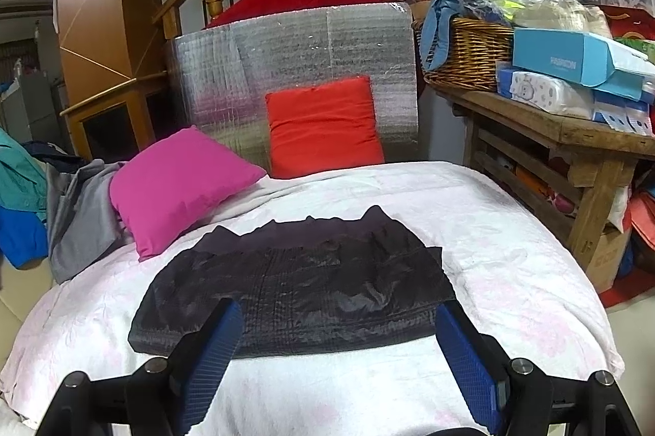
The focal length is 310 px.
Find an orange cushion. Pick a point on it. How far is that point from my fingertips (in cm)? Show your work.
Where the fingertips would meet: pixel (338, 303), depth ≈ 12.9 cm
Orange cushion: pixel (323, 129), depth ≈ 105.0 cm
Ahead = object depth - fingertip depth = 105.0 - 12.9 = 92.1 cm
Right of the fingertips ≈ -4.3 cm
Down from the fingertips ≈ -34.0 cm
Total distance = √(ahead² + right² + down²) = √(92.1² + (-4.3)² + (-34.0)²) = 98.3 cm
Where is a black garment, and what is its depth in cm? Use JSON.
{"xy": [311, 284], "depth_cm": 45.1}
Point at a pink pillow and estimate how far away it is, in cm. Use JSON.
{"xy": [179, 179], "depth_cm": 72.8}
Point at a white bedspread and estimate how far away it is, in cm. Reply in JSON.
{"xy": [306, 415], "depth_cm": 33.8}
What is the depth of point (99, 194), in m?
0.729
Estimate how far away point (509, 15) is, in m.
0.603
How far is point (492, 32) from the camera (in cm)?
64.2
